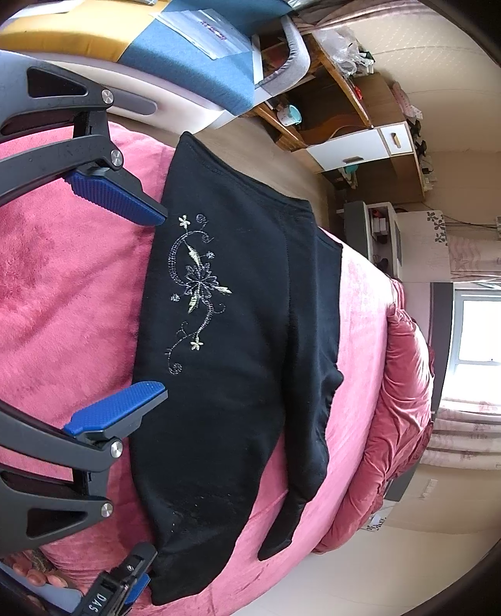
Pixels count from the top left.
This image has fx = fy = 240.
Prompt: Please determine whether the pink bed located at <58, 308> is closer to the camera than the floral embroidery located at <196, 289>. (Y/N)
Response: Y

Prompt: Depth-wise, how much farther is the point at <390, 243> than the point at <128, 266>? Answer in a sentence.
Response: The distance from the camera to the point at <390, 243> minus the distance to the point at <128, 266> comes out to 1231 mm.

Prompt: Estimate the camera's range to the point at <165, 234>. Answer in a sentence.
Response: The estimated depth of the point at <165, 234> from the camera is 211 mm.

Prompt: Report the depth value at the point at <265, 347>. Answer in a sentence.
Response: The point at <265, 347> lies at roughly 295 mm from the camera.

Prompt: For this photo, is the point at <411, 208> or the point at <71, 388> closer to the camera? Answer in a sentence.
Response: Weighing the point at <411, 208> against the point at <71, 388> for camera distance, the nearer is the point at <71, 388>.

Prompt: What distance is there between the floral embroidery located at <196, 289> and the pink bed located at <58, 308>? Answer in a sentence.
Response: distance from the floral embroidery located at <196, 289> to the pink bed located at <58, 308> is roughly 134 mm

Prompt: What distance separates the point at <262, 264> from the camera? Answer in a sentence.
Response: Measured from the camera, the point at <262, 264> is 293 mm away.

